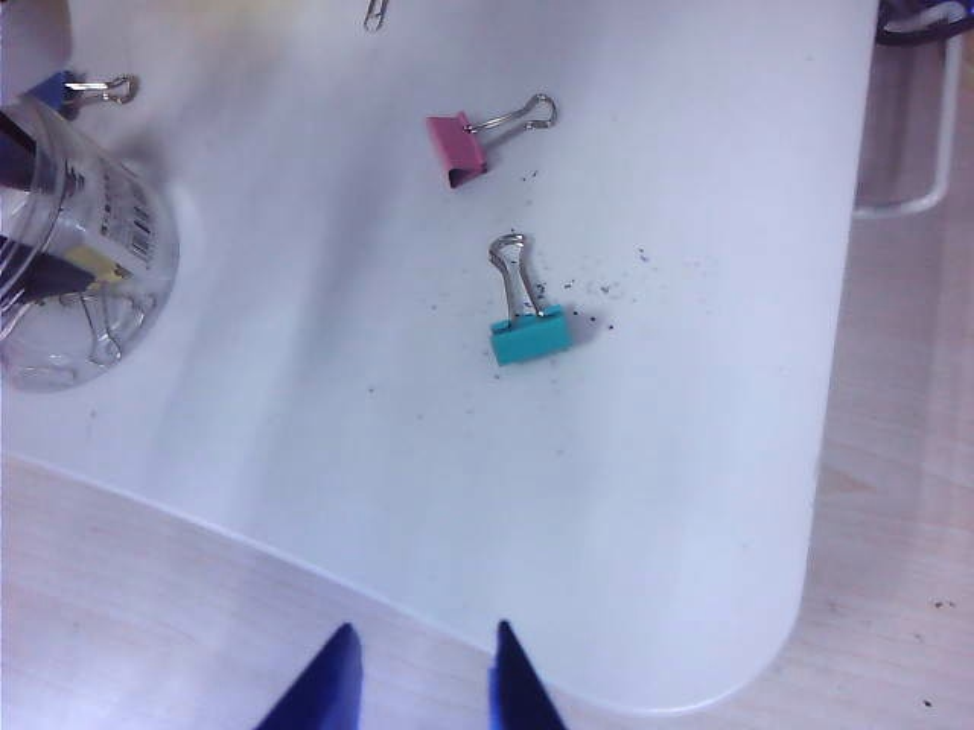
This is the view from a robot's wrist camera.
1. How far should you strafe to line up with the teal clip at column 533, row 333 (m)?
right 0.018 metres
2. Please report the distance between the fingertips and the pink clip at column 451, row 133. Report lengths in m.
0.207 metres
3. How far forward must the end effector still travel before its fingertips come level with the teal clip at column 533, row 333 (m)?
0.138 metres
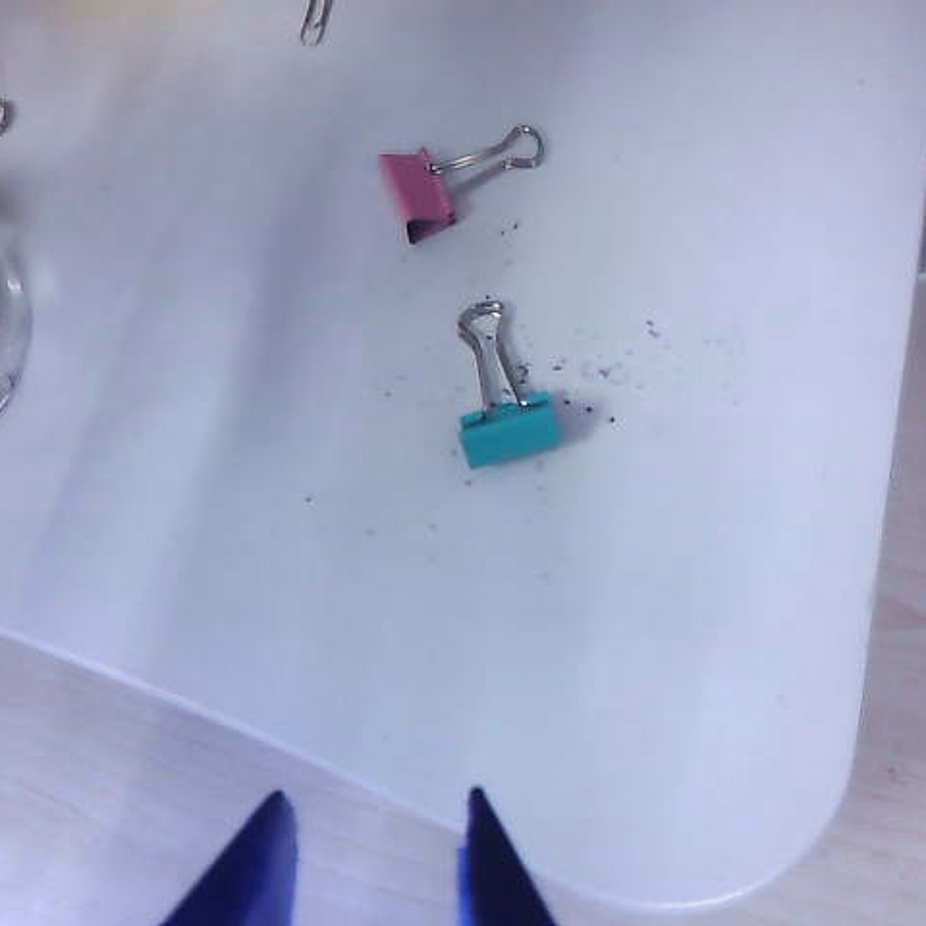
4. How far should you strafe to line up with the teal clip at column 514, row 429 (m)?
right 0.018 metres
5. Please report the distance between the fingertips and the pink clip at column 413, row 178. Report lengths in m.
0.206 metres
6. How far forward must the end effector still travel before its fingertips come level with the teal clip at column 514, row 429 (m)?
0.138 metres
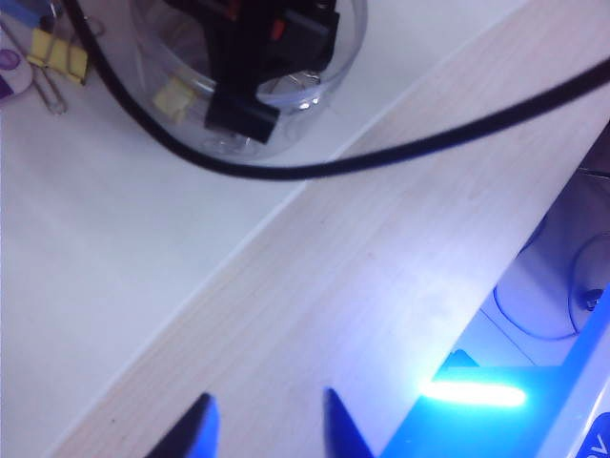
7. How far should you strafe to line up with the yellow clip at column 51, row 52 (m)?
left 0.114 metres
8. How far forward must the end effector still travel before its fingertips come level with the yellow clip at column 51, row 52 (m)?
0.152 metres
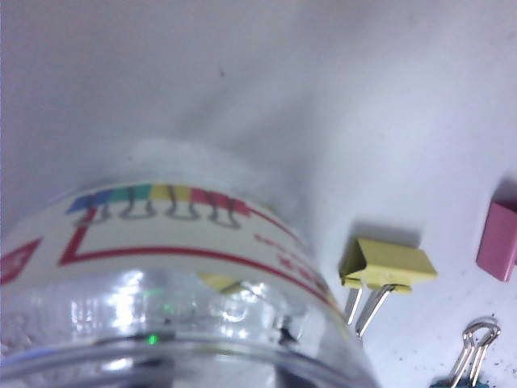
9. How far should you strafe to line up with the pink clip (m)?
right 0.088 metres
10. How far forward must the end effector still travel before its fingertips come level with the pink clip (m)?
0.037 metres
